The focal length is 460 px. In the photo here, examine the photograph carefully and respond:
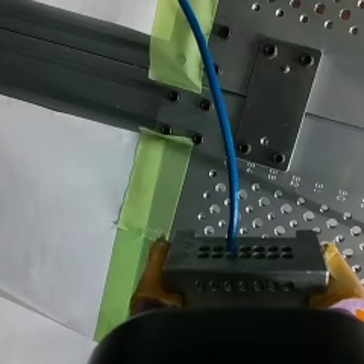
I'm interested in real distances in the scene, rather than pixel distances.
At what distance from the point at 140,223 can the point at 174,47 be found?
0.159 m

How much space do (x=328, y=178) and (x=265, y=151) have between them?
0.056 m

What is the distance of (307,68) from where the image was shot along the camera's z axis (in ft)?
1.167

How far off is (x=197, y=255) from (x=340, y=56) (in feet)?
0.930

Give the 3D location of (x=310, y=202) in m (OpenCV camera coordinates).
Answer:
(0.107, 0.017, 0.372)

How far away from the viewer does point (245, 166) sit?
0.387 metres

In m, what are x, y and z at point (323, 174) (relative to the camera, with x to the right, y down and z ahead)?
(0.116, -0.006, 0.365)

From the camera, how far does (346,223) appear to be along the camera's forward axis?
1.193 ft

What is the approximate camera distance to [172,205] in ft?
1.359

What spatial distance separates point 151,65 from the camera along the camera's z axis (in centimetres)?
40.4

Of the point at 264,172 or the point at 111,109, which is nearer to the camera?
the point at 264,172

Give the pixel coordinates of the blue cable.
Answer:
[219,106]

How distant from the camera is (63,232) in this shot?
0.458 m

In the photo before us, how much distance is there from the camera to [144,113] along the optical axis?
16.46 inches

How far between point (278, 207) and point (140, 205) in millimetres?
127

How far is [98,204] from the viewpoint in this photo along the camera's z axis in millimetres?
441

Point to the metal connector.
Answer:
[242,263]

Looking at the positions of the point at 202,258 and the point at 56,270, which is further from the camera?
the point at 56,270

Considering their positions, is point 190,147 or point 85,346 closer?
point 190,147
